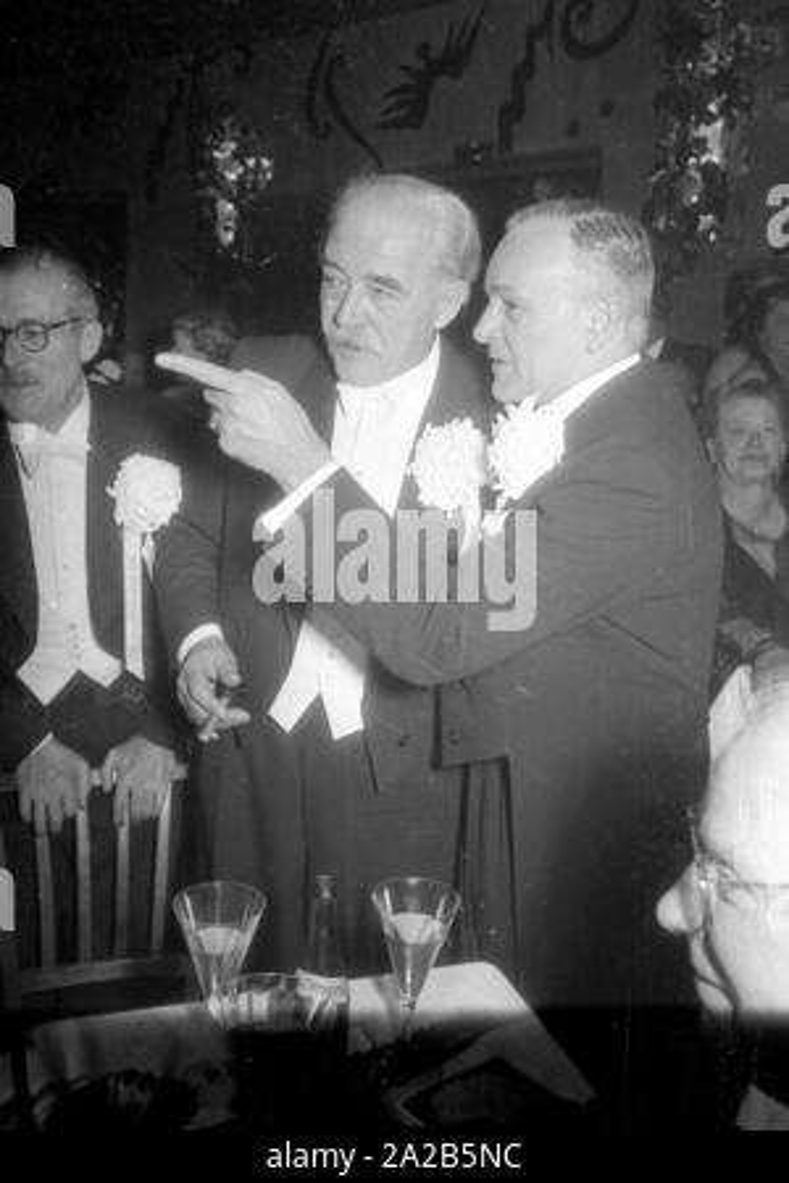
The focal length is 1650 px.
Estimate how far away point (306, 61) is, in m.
2.170
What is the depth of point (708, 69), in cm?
214.0
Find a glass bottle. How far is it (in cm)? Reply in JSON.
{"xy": [327, 950], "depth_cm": 148.7}
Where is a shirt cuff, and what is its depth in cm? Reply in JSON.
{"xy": [290, 503], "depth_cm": 172.6}
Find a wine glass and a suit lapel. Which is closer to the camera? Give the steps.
Wine glass: at (414, 931), depth ≈ 151.2 cm
Suit lapel: at (103, 529), depth ≈ 222.1 cm
Depths: 151.2 < 222.1
Answer: wine glass
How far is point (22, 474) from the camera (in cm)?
219.9
